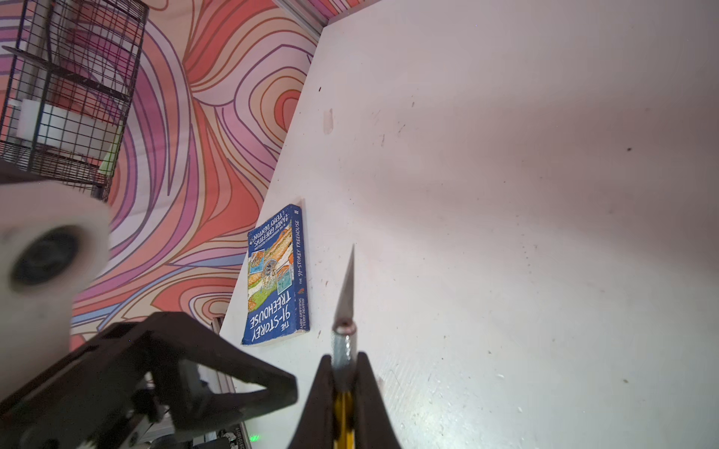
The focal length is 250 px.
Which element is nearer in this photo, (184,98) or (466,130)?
(466,130)

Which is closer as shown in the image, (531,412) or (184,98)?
(531,412)

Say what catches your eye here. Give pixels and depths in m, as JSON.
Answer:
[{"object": "book", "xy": [278, 275], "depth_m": 0.411}]

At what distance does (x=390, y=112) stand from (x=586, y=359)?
302 mm

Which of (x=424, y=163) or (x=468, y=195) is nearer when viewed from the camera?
(x=468, y=195)

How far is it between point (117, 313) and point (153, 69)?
0.47m

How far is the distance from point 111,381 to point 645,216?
0.985ft

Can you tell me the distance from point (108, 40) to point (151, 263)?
1.279ft

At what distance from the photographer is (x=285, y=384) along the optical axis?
0.15 meters

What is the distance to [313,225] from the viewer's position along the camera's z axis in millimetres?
415

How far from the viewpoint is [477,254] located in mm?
220

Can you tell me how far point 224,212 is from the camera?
60.5cm

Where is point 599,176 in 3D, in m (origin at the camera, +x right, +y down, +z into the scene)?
(0.175, -0.031, 0.174)

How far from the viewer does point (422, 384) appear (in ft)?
0.75

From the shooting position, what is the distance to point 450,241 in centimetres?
24.1

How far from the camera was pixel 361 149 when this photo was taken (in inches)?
14.53

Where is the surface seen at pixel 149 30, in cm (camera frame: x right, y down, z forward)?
(-35.2, -32.3, 44.7)

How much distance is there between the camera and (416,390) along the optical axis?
0.23 metres
